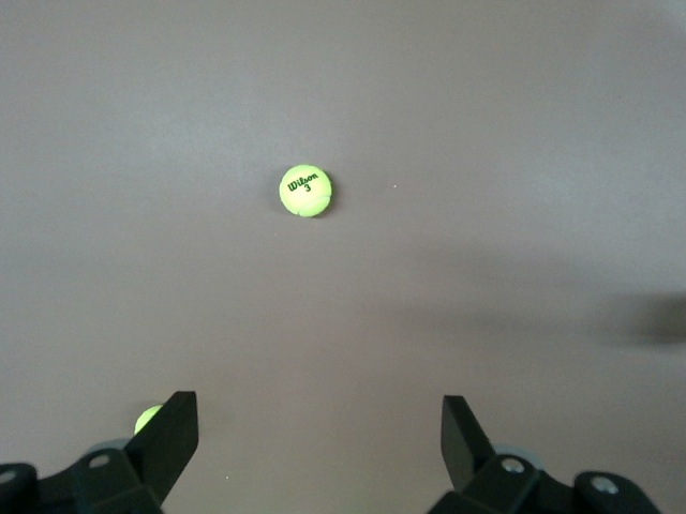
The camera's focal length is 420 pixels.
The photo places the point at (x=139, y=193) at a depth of 60 centimeters.
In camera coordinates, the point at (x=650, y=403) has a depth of 62 centimeters.
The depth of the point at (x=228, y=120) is 58 centimeters.
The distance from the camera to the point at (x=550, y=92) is 56 centimeters.
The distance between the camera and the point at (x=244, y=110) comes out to 58 centimeters.
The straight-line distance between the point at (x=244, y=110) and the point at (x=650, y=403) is 74 centimeters.
